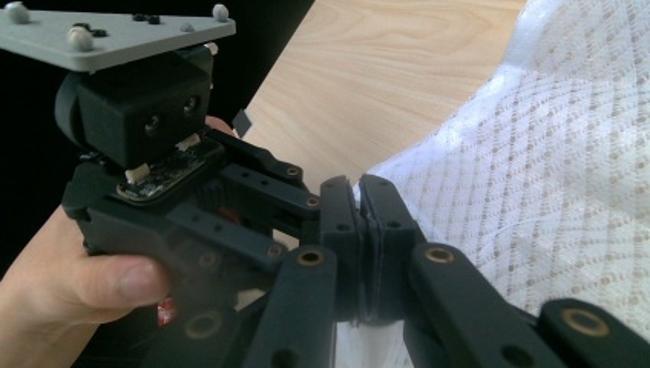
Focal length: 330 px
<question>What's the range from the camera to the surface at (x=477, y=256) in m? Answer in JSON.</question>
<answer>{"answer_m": 0.14}</answer>
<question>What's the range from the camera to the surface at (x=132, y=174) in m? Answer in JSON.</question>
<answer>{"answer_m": 0.13}</answer>
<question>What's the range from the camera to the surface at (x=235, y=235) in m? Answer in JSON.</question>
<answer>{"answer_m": 0.12}</answer>
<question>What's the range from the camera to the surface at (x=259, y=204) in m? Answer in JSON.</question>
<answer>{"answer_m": 0.14}</answer>
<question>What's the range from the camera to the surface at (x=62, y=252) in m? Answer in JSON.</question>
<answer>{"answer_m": 0.15}</answer>
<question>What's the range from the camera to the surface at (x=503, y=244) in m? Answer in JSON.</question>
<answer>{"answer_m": 0.14}</answer>
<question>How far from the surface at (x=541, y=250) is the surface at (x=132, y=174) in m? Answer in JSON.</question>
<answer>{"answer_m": 0.16}</answer>
